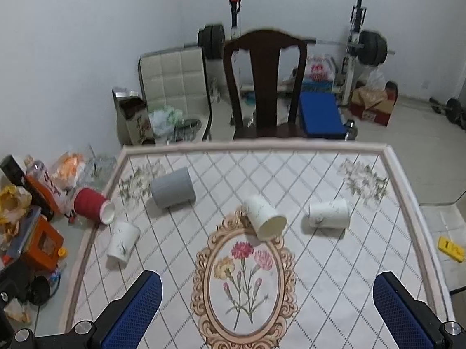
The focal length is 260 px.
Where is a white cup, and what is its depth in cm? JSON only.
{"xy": [267, 222], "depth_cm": 52.0}
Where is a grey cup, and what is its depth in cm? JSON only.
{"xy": [171, 189], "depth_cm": 56.8}
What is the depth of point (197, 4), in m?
1.600
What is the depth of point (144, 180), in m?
0.681
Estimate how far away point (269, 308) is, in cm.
46.4
